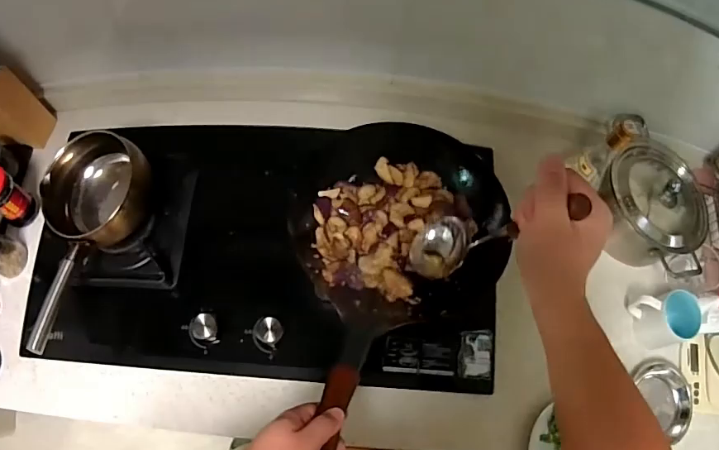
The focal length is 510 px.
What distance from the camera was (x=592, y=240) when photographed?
38.1cm

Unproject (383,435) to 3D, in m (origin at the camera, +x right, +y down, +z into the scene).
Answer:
(0.036, 0.304, 0.698)

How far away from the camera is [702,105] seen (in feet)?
2.87

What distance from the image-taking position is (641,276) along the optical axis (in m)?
0.84

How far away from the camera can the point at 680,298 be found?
73.3 centimetres

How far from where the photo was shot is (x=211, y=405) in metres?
0.69

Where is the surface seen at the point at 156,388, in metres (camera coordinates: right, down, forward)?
(-0.310, 0.234, 0.700)

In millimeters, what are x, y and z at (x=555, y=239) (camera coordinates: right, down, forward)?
(149, 5, 375)

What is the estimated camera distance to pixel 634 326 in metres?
0.81

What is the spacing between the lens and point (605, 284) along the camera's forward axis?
2.767 feet

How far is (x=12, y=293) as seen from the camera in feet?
2.49

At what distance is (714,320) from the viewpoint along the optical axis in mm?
788
